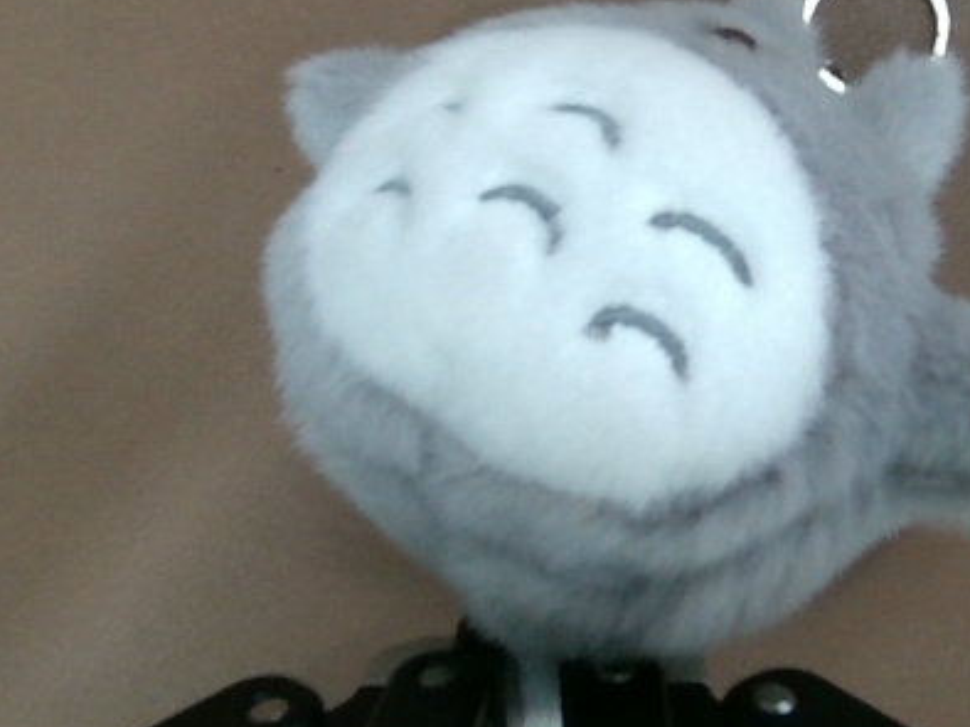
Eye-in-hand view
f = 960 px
The grey plush toy has a width of 8.6cm.
